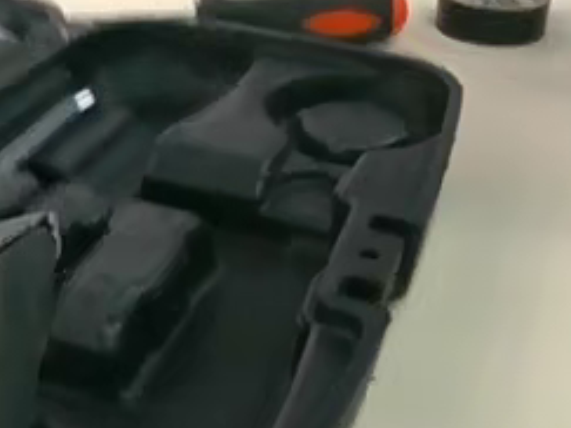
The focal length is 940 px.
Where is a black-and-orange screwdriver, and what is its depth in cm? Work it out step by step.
Position in the image: (334, 10)
Endpoints: (196, 12), (407, 12)
Size in the image = 407 − 196 = 211 px
Physical size ≈ 9.2 cm
Depth = focal length × physical size / size in the image = 940 × 9.2 / 211 = 41.0 cm
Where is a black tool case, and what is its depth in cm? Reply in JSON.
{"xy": [81, 415], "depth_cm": 19.7}
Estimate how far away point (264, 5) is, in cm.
39.6
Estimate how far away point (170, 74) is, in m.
0.340
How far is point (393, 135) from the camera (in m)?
0.299
